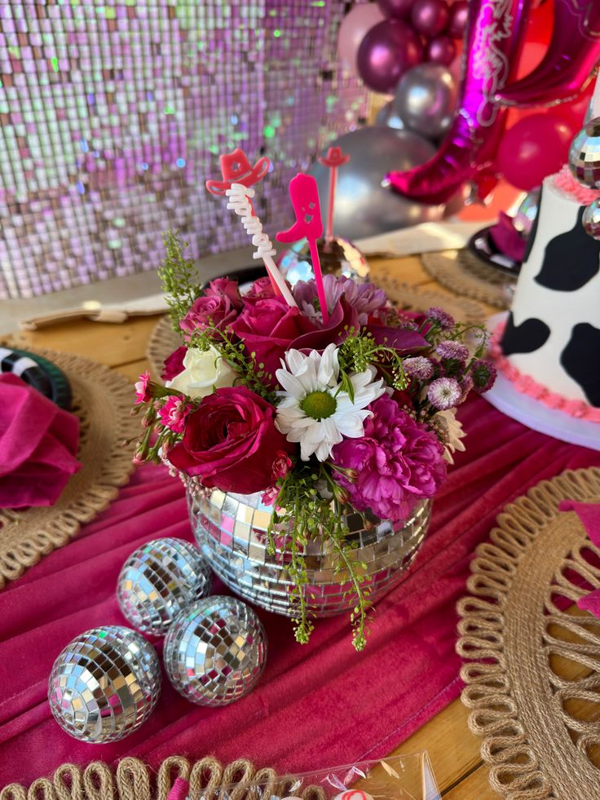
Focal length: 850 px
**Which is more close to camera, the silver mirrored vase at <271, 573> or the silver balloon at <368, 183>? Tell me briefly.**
The silver mirrored vase is nearer the lens.

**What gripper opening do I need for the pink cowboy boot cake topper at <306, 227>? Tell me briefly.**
I'd put it at 1.2 in.

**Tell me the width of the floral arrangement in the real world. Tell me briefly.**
It measures about 9.3 in.

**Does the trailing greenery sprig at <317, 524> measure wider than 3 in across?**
No.

